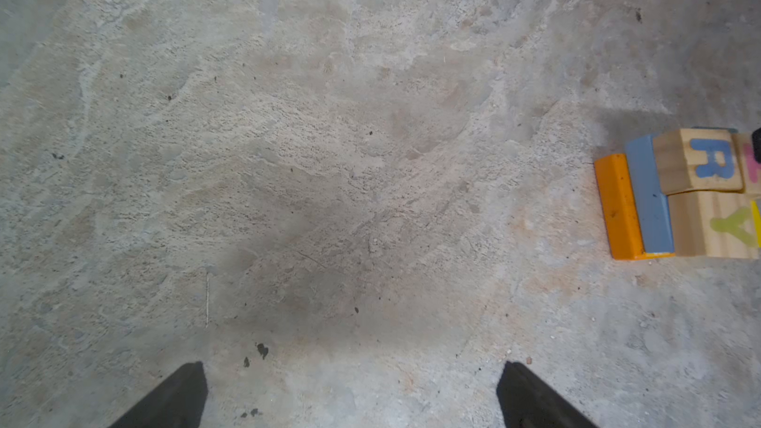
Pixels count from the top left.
Q: Where do I need to move, side to side and up and down, to be pointing at the blue slab at pixel column 651, row 204?
(A) 6.5 inches right, 0.3 inches up (B) 6.5 inches left, 0.3 inches up
A: (A) 6.5 inches right, 0.3 inches up
Q: how much up/down does the arm need to go, in the gripper frame, to face the natural wood block at pixel column 714, row 225 straight on
Give it in inches.
A: 0.4 inches up
Q: Measured only along the gripper's pointing direction, how far away from the fingertips is the plain wooden cube at pixel column 695, row 153?
(A) 1.6 inches (B) 7.3 inches (C) 3.4 inches (D) 0.7 inches
A: (C) 3.4 inches
